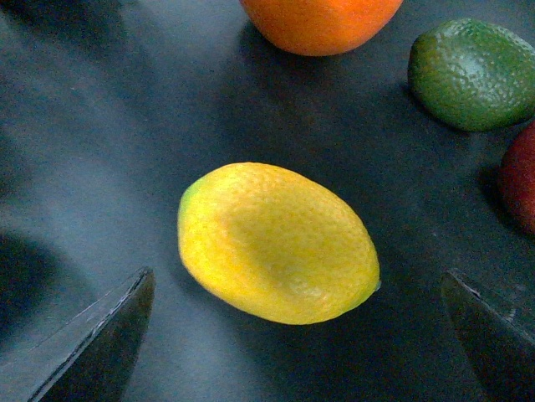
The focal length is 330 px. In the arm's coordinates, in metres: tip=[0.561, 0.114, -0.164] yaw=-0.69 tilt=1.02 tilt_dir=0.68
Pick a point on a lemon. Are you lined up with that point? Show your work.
Lemon: pixel (276, 243)
Going straight down, the gripper lands at: (279, 287)
Offset right in the image ≈ -0.003 m
Offset up in the image ≈ 0.014 m
Image right, in the arm's axes = (cos(yaw), sin(yaw)) = (cos(-0.69), sin(-0.69)) = (0.771, -0.637)
Image up, in the arm's axes = (-sin(yaw), cos(yaw)) = (0.637, 0.771)
Move = offset right × image right + offset up × image up = -0.003 × (0.771, -0.637) + 0.014 × (0.637, 0.771) = (0.007, 0.013) m
New position = tip + move = (0.561, 0.114) + (0.007, 0.013) = (0.568, 0.127) m
Distance to move = √(0.007² + 0.013²) = 0.015 m
Lined up (within 0.02 m)? 0.015 < 0.02, so yes
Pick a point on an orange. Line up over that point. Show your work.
Orange: pixel (322, 20)
Going straight down, the gripper lands at: (279, 287)
Offset right in the image ≈ 0.019 m
Offset up in the image ≈ 0.134 m
Image right, in the arm's axes = (cos(yaw), sin(yaw)) = (cos(-0.69), sin(-0.69)) = (0.771, -0.637)
Image up, in the arm's axes = (-sin(yaw), cos(yaw)) = (0.637, 0.771)
Move = offset right × image right + offset up × image up = 0.019 × (0.771, -0.637) + 0.134 × (0.637, 0.771) = (0.100, 0.091) m
New position = tip + move = (0.561, 0.114) + (0.100, 0.091) = (0.661, 0.205) m
Distance to move = √(0.100² + 0.091²) = 0.135 m
Lined up before moving (within 0.02 m)? 0.135 ≥ 0.02, so no
